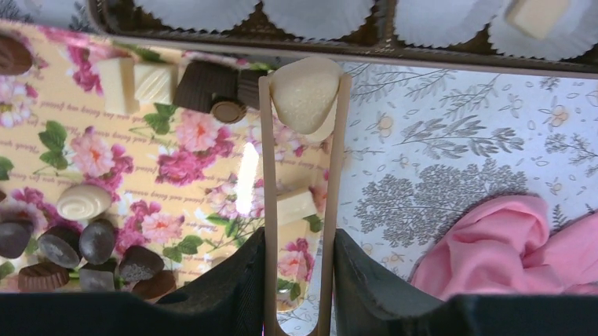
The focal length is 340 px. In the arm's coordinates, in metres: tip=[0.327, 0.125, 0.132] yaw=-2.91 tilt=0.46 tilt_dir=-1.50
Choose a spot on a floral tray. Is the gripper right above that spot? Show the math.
Floral tray: pixel (195, 150)
Spot straight below the gripper: (290, 150)
Gap right in the image ≈ -0.071 m
Gap up in the image ≈ 0.003 m
Image right, in the arm's axes = (cos(yaw), sin(yaw)) = (cos(-2.91), sin(-2.91)) = (-0.973, -0.230)
Image up, in the arm's axes = (-sin(yaw), cos(yaw)) = (0.230, -0.973)
Move = gap right × image right + gap up × image up = -0.071 × (-0.973, -0.230) + 0.003 × (0.230, -0.973) = (0.070, 0.013) m
Goal = tip + move = (0.327, 0.125) + (0.070, 0.013) = (0.397, 0.138) m
Length of the move = √(0.070² + 0.013²) = 0.071 m
Lined up (within 0.02 m)? 0.071 ≥ 0.02, so no
